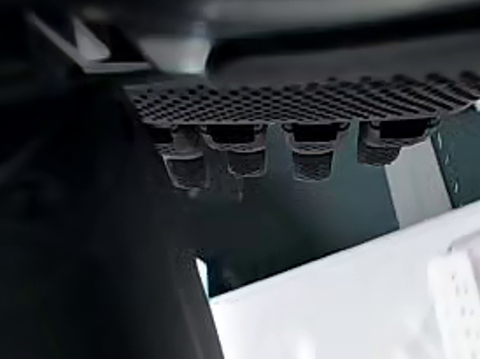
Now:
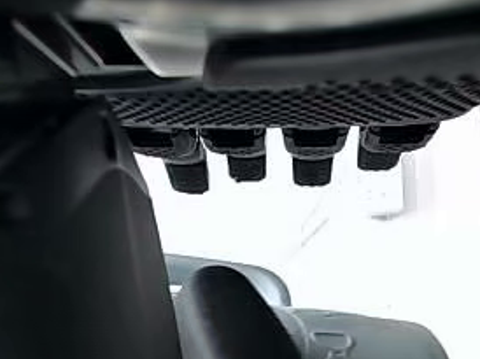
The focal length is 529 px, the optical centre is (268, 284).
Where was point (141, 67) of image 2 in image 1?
on the gripper
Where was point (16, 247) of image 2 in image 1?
on the gripper
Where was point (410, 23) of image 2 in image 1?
on the gripper
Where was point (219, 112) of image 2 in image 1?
on the gripper
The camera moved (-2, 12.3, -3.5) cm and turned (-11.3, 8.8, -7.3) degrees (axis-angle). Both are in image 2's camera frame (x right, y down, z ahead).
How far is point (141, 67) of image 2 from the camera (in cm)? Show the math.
Match in image 1: it moves with the camera, so can't triangulate
Depth by eye ≈ 6.0 cm
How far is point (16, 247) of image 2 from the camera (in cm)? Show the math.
Match in image 1: it moves with the camera, so can't triangulate
Depth by eye ≈ 4.9 cm
